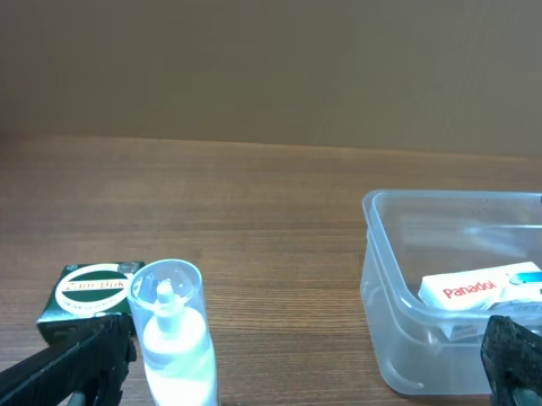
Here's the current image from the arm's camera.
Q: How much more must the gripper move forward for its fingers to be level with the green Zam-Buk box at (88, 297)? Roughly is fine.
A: Roughly 15 cm
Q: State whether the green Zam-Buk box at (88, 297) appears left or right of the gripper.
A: Left
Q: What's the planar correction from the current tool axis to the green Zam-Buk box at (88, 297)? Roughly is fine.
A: Left by 17 cm; down by 11 cm
